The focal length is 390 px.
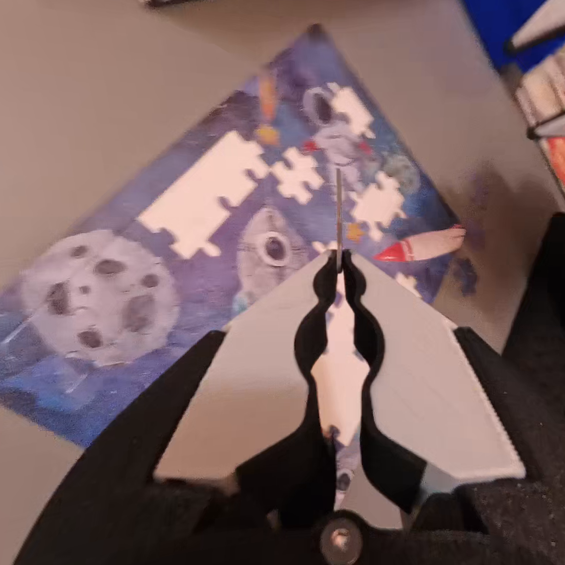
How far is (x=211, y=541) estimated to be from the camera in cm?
5.3

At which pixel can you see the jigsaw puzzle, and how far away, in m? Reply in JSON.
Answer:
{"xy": [195, 255], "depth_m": 0.222}

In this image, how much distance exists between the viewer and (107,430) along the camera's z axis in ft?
0.252

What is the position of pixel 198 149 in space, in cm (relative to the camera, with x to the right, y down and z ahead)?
(-4.4, -7.5, 23.3)

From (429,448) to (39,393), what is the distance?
173mm

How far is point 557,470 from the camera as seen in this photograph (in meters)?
0.057

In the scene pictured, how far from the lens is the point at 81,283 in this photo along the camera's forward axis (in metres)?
0.195

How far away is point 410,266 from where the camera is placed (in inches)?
12.15

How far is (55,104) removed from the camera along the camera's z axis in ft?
0.662

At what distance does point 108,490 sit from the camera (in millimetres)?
66

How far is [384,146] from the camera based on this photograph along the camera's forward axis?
1.021ft

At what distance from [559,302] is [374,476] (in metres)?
0.442

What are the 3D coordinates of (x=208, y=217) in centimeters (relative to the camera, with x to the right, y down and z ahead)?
(-3.8, -3.6, 23.0)
